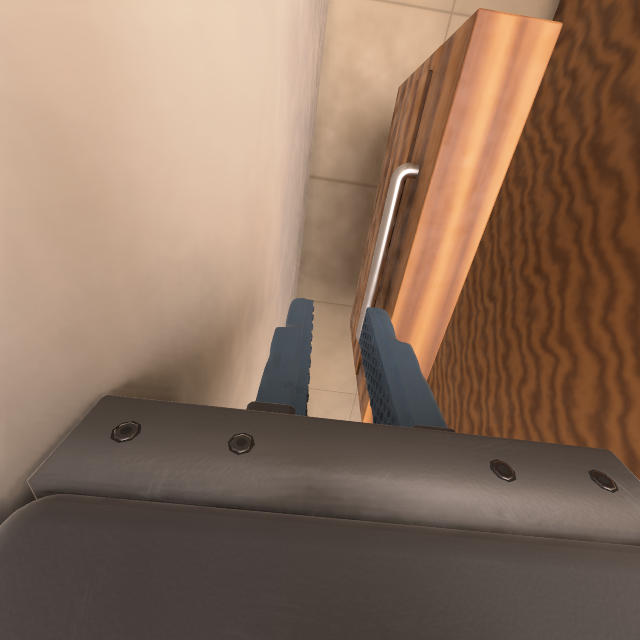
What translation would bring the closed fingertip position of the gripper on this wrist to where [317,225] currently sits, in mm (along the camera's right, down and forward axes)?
(-15, -248, 659)

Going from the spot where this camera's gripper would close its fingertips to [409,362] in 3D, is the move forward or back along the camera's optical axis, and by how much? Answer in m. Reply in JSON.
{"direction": "back", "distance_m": 0.042}

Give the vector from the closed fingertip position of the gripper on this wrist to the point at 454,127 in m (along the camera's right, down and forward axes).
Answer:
(0.113, -0.174, 0.127)

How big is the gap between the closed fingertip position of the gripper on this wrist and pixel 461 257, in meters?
0.243

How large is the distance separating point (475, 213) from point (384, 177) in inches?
10.67

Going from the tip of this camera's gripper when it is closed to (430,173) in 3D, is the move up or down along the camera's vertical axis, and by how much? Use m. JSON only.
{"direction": "up", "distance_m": 0.144}

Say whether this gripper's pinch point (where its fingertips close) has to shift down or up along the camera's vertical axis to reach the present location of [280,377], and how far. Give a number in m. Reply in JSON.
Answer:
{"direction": "down", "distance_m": 0.017}

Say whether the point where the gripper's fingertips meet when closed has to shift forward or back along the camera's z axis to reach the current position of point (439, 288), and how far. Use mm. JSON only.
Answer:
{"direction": "forward", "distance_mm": 200}

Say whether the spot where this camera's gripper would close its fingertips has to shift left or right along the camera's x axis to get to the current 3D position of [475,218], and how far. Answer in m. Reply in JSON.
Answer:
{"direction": "right", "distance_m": 0.150}

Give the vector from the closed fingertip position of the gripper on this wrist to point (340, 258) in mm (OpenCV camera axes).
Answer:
(48, -169, 699)

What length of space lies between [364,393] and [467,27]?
0.416 meters

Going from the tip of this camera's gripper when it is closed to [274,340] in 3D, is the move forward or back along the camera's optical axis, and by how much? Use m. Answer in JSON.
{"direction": "back", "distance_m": 0.041}

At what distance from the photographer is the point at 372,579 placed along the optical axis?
0.134 ft

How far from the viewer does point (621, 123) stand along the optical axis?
0.435 metres

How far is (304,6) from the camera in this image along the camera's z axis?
0.277 meters

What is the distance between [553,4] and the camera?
60.2 cm

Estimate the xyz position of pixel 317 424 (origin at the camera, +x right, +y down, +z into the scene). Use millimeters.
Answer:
(-1, 21, 64)

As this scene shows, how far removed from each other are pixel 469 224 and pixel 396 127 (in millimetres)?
276

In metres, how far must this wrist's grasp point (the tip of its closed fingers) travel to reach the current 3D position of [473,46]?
0.272

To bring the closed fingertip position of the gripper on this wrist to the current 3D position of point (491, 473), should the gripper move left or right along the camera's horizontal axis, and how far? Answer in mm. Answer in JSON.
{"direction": "right", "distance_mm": 24}
